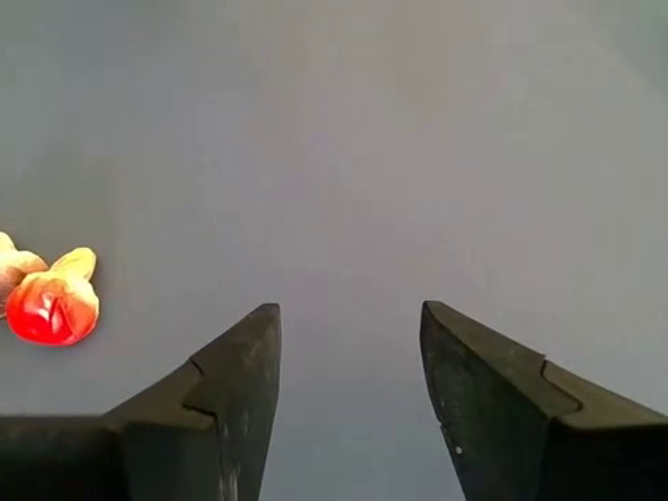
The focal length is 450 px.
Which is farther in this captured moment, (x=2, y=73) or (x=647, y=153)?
(x=2, y=73)

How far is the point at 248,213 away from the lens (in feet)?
0.547

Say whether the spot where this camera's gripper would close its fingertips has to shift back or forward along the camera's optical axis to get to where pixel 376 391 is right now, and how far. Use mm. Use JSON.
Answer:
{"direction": "forward", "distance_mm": 33}

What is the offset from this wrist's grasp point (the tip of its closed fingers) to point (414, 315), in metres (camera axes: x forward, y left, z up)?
(0.041, -0.022, -0.003)

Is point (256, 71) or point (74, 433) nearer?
point (74, 433)

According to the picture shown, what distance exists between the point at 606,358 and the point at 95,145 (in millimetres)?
202

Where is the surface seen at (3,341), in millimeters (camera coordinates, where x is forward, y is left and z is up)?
(155, 119, -33)

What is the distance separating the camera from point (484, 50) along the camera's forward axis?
0.613 feet

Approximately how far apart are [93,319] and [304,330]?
2.83 inches

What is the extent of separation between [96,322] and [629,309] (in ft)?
0.582

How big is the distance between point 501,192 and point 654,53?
0.285 ft

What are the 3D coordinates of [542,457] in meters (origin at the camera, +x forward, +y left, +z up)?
(0.064, -0.029, -0.028)

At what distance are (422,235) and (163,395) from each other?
0.377ft

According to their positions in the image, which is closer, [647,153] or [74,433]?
[74,433]

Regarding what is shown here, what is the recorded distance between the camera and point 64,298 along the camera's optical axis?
14.0 centimetres

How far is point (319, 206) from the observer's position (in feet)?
0.545

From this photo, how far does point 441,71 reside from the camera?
0.185 m

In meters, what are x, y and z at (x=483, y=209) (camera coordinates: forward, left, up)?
(0.162, -0.052, 0.014)

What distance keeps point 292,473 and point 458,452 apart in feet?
0.214

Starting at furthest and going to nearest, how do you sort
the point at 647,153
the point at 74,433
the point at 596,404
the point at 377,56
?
the point at 377,56
the point at 647,153
the point at 596,404
the point at 74,433

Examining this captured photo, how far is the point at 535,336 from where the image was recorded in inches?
5.74

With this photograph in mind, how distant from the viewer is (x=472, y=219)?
16.1 cm

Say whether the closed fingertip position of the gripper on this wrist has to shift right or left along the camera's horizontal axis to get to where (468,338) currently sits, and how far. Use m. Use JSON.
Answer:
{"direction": "right", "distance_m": 0.021}

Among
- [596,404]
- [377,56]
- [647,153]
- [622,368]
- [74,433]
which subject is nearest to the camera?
[74,433]

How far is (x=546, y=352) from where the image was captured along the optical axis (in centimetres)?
14.4

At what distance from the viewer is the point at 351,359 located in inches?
5.76

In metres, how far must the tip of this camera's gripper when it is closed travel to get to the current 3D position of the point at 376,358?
0.041
